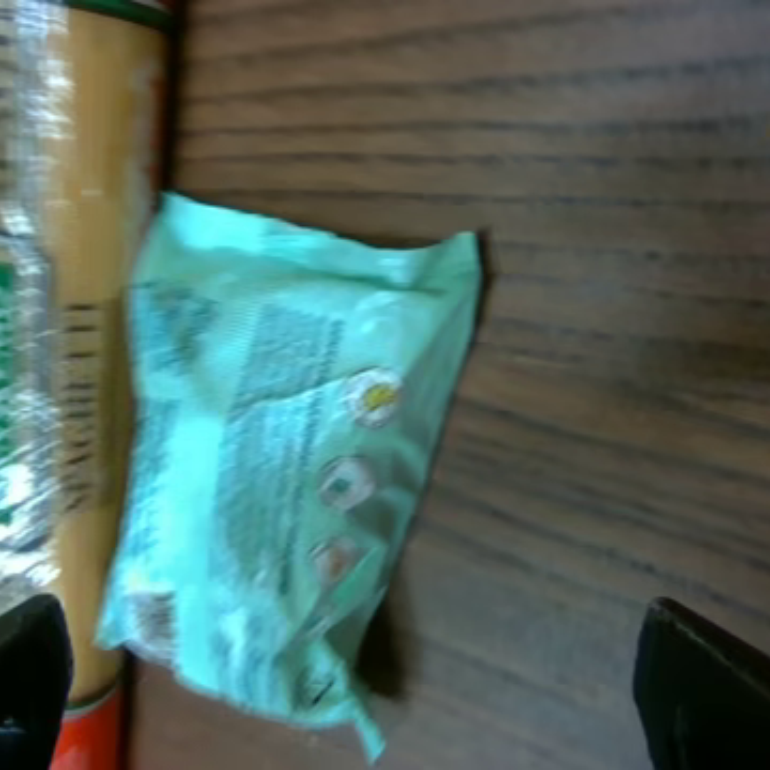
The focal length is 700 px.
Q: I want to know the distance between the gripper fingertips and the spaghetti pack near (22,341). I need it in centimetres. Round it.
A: 11 cm
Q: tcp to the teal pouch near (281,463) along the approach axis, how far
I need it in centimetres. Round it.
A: 5 cm
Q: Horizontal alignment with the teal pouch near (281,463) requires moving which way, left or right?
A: Left
